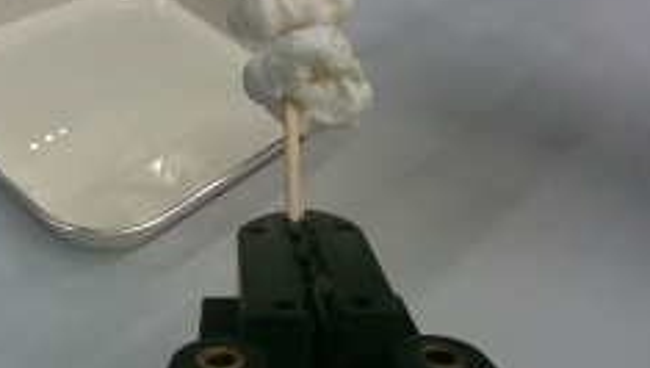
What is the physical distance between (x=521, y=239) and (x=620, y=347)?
0.05m

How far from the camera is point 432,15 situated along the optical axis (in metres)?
0.37

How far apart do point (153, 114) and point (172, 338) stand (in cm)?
10.7

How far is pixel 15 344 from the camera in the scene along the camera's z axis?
169 millimetres

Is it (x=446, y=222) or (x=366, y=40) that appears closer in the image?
(x=446, y=222)

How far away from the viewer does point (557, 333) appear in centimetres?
22.9

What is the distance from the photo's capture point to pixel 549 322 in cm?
23.2

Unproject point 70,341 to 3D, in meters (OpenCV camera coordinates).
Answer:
(-0.079, 0.049, 0.175)

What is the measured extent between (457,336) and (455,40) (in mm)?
196

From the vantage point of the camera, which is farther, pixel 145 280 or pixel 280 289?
pixel 145 280

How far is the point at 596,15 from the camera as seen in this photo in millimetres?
420

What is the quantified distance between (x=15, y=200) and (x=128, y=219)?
0.04 meters

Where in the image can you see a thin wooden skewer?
(291, 172)

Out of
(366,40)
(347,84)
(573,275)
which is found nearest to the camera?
(347,84)

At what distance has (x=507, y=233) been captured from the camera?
0.853 ft

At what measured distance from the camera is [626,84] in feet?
1.21

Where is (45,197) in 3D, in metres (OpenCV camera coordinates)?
(-0.102, 0.005, 0.208)

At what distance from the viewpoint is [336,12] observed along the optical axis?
114mm
